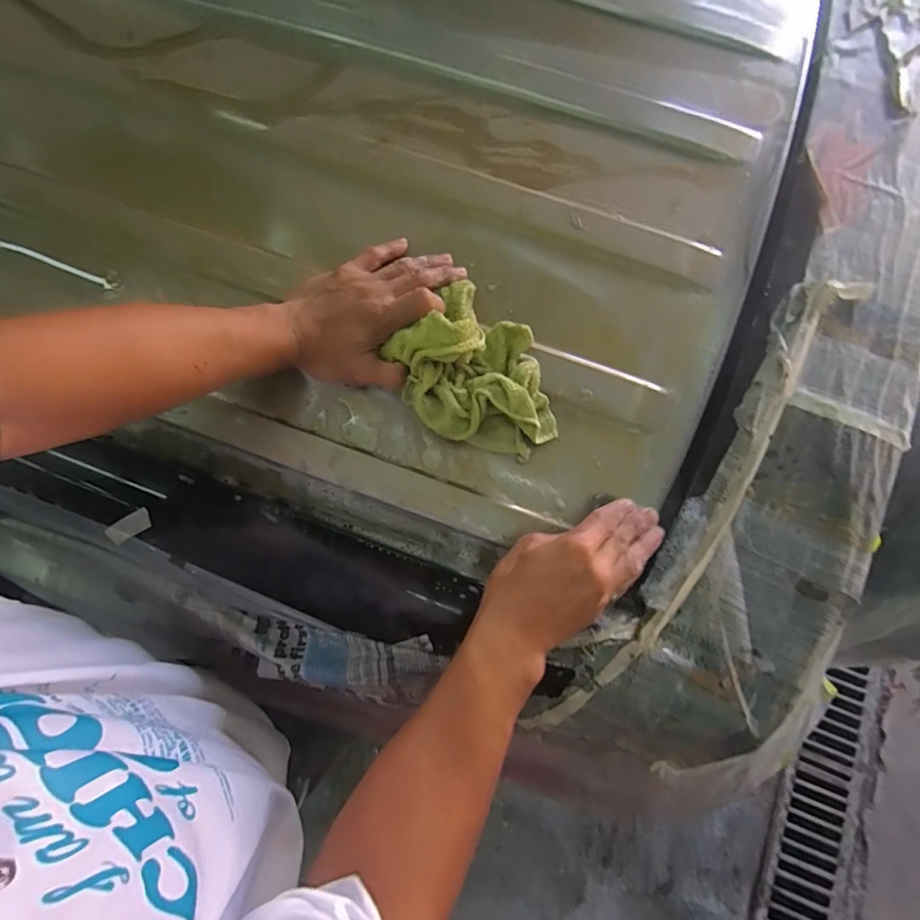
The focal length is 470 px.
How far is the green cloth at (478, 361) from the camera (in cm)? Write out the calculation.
Edge pixels: (420, 318), (542, 444)
Physical span ≈ 15.0 cm
Span in the image = √((542 - 420)² + (444 - 318)²) = 175 px
Depth = focal length × physical span / span in the image = 470 × 15.0 / 175 = 40.3 cm
